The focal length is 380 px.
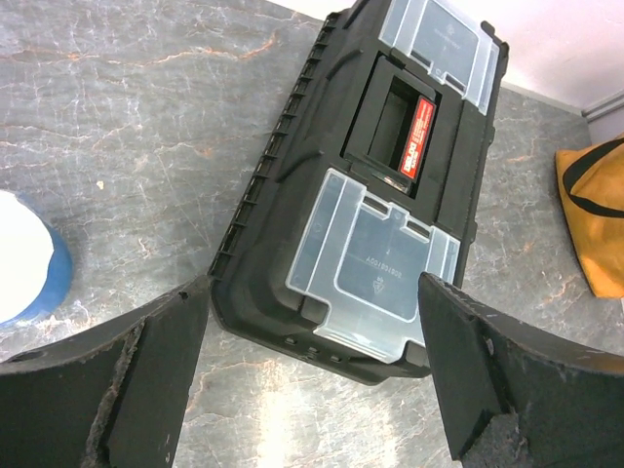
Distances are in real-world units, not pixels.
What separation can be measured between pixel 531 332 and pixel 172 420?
10.1 cm

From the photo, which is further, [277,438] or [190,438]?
[277,438]

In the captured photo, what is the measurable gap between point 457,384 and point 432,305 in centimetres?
2.9

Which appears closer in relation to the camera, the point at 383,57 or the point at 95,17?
the point at 383,57

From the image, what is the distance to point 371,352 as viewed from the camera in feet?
0.937

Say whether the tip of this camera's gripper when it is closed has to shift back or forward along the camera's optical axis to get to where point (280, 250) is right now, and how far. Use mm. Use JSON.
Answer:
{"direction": "forward", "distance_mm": 126}

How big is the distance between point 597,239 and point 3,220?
0.839 m

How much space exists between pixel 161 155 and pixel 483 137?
0.363m

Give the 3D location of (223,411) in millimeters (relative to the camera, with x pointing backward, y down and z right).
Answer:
(-421, 196, -104)

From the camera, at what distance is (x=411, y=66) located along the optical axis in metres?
0.371

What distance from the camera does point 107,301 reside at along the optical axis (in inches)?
15.69

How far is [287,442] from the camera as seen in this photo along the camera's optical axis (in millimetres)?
442

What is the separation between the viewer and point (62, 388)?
0.064 m

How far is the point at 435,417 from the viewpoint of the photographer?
533mm

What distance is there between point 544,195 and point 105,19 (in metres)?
0.786

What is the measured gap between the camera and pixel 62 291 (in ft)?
1.197

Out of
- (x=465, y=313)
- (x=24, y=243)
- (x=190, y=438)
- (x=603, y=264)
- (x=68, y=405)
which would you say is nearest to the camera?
(x=68, y=405)

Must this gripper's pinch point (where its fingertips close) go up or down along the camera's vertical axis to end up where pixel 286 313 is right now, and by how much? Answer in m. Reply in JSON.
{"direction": "down", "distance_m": 0.035}

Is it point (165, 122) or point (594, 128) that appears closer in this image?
point (165, 122)

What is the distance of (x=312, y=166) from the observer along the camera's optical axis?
0.304m

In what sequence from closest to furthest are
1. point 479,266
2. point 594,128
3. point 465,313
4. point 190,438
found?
point 465,313 < point 190,438 < point 479,266 < point 594,128

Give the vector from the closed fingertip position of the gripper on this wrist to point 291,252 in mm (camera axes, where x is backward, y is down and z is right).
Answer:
(-126, -7, -17)

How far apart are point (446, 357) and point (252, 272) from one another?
0.188m

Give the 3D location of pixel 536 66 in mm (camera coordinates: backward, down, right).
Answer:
(-758, -337, 439)

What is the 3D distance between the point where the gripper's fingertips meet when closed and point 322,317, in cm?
12.7

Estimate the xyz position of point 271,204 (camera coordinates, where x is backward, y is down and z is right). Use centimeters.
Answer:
(-32.0, -2.6, -3.9)

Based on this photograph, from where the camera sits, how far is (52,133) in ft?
1.352
